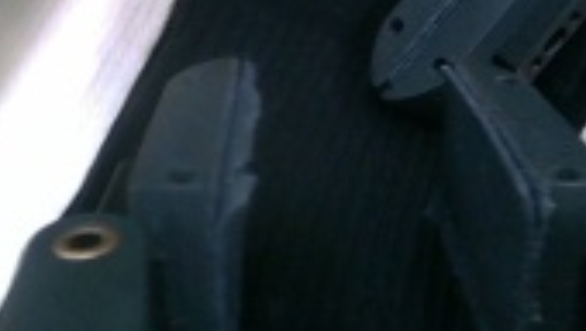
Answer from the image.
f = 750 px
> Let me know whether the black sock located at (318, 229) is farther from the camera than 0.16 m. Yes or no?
No.
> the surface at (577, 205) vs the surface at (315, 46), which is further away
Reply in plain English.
Looks like the surface at (315, 46).
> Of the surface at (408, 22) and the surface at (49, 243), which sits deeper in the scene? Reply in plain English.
The surface at (408, 22) is further away.
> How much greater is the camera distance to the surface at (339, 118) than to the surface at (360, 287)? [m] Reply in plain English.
Close to 0.024 m.
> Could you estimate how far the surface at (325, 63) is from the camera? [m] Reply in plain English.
I'd say 0.144 m.
